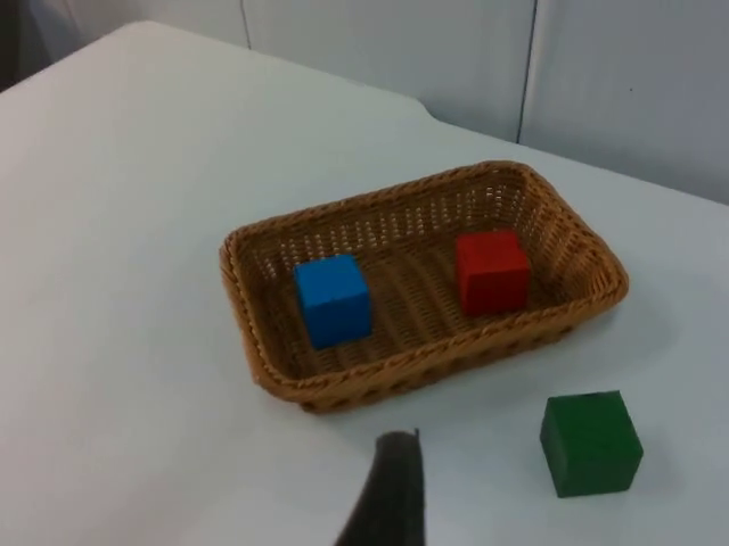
will need to grip the green cube, how wide is it
Use mm. Answer in JSON. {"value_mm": 68}
How far is the basket from where the picture was taken in mm? Answer in JSON. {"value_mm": 503}
Actual length of the basket, please. Use mm. Answer in JSON. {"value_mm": 287}
If I drew a straight line from the green cube at (591, 441) to the basket at (245, 330), how long would it be in mm? Answer in JSON. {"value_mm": 247}
